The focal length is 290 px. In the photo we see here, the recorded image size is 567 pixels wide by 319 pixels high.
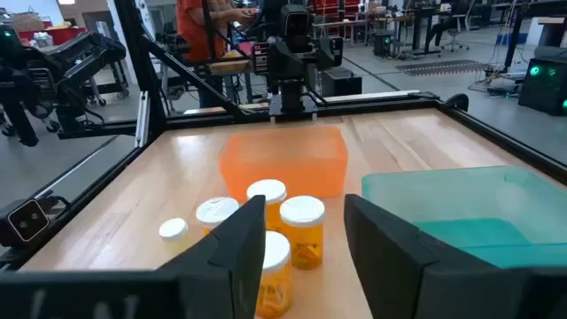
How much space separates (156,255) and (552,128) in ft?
11.357

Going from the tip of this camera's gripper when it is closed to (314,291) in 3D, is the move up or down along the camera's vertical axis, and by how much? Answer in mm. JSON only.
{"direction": "down", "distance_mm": 112}

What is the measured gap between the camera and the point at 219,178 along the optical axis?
51.3 centimetres

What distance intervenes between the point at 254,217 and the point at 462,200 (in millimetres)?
355

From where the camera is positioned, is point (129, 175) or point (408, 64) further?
point (408, 64)

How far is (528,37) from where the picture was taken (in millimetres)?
3990

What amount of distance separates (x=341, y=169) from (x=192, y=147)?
1.293 feet

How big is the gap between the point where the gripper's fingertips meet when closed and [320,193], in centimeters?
32.4

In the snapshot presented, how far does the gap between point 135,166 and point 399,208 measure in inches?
20.29

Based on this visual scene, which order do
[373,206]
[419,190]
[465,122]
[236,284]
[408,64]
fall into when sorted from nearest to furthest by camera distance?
[236,284], [373,206], [419,190], [465,122], [408,64]

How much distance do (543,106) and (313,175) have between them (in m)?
3.814

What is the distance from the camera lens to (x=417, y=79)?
149.58 inches

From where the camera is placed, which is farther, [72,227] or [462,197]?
[72,227]

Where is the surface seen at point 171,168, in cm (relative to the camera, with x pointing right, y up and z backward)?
(-22.1, -1.7, -56.9)

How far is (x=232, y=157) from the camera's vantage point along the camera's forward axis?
1.461 ft

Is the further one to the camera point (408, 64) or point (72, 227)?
point (408, 64)

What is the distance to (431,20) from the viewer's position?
449.6 cm

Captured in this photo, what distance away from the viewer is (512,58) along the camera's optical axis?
3790 millimetres

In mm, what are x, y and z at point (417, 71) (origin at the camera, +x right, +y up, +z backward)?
(1941, 1278, -4105)

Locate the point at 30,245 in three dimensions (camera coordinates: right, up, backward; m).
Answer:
(-0.334, -0.113, -0.375)

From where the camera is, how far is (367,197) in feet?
1.044

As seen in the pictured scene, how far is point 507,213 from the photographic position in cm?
35.0

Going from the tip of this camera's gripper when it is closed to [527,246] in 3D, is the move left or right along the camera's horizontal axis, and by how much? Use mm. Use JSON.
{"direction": "right", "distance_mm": 188}

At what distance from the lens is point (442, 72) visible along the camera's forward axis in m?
4.020

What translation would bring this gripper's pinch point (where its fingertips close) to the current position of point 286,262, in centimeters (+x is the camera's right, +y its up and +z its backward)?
(-0.7, -6.9, -13.5)

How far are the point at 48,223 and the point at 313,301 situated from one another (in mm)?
396

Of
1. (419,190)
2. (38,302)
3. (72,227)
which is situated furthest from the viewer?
(72,227)
